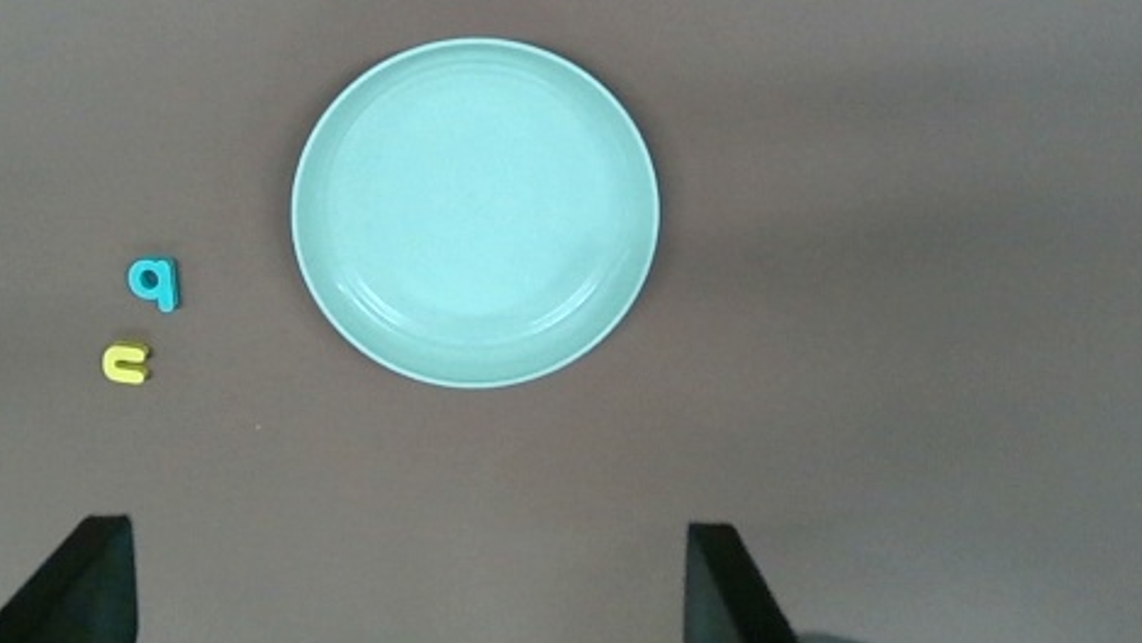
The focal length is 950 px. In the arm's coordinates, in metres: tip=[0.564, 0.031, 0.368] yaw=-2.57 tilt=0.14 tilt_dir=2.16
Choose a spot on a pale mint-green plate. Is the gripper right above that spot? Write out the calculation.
Pale mint-green plate: pixel (478, 191)
Going straight down, the gripper lands at: (452, 139)
Offset right in the picture ≈ 0.014 m
Offset up in the picture ≈ -0.029 m
Picture right, in the arm's axes = (cos(yaw), sin(yaw)) = (cos(-2.57), sin(-2.57)) = (-0.841, -0.541)
Picture up, in the arm's axes = (-sin(yaw), cos(yaw)) = (0.541, -0.841)
Move = offset right × picture right + offset up × picture up = 0.014 × (-0.841, -0.541) + (-0.029) × (0.541, -0.841) = (-0.027, 0.017) m
Goal = tip + move = (0.564, 0.031) + (-0.027, 0.017) = (0.537, 0.048) m
Distance to move = √((-0.027)² + 0.017²) = 0.032 m
Lined up (within 0.02 m)? 0.032 ≥ 0.02, so no
